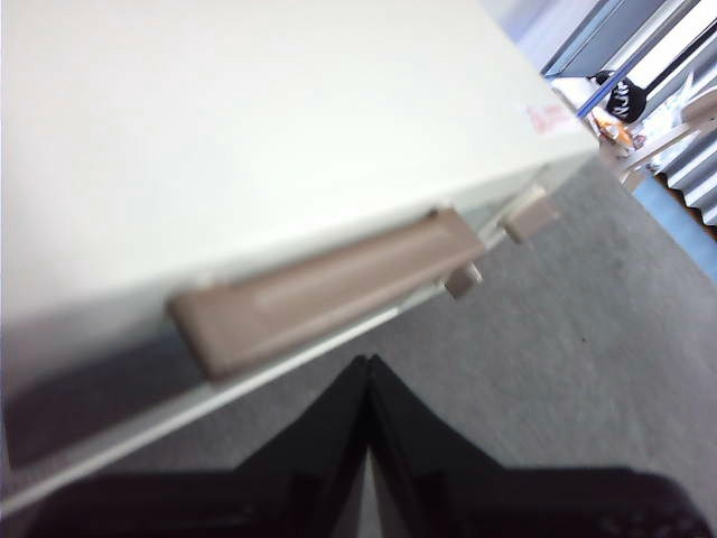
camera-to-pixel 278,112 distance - 19.7 centimetres
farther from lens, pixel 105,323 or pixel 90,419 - pixel 90,419
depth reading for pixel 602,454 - 46.7 centimetres
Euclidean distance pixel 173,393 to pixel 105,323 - 9.4 centimetres
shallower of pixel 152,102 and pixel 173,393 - pixel 152,102
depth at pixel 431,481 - 6.1 centimetres
